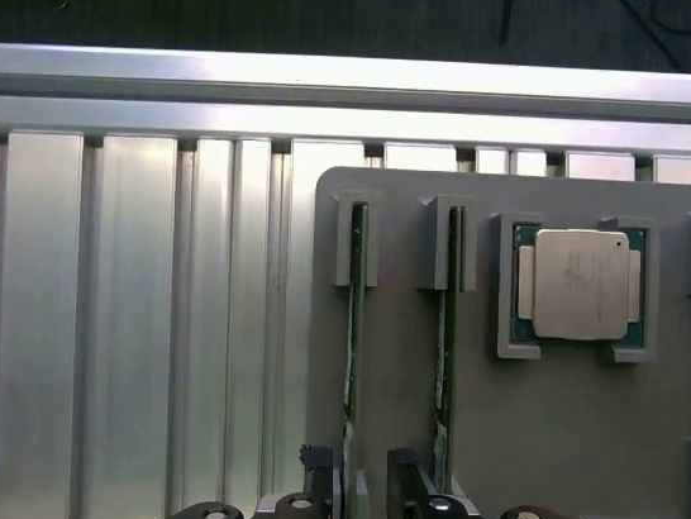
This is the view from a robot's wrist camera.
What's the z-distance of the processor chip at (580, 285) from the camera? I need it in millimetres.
195

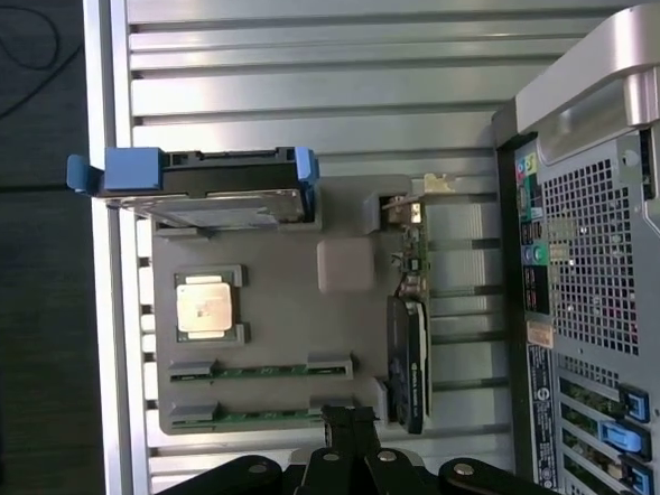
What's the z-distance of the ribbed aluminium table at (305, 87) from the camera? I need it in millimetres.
380

